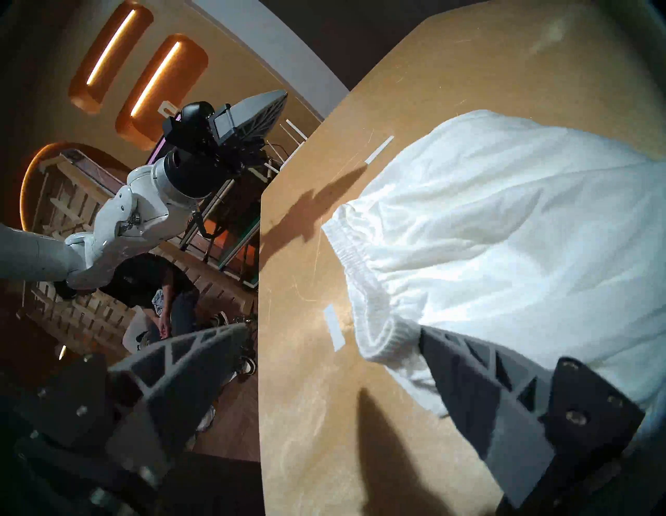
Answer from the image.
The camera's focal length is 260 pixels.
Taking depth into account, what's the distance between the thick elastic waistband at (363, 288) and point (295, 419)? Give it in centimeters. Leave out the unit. 11.3
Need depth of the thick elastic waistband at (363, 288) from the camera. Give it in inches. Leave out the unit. 6.6
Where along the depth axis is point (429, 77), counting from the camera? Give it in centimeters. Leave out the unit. 31.3
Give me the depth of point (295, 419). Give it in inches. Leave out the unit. 7.1
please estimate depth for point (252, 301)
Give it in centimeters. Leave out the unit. 214.8
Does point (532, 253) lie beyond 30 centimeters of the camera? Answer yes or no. No.
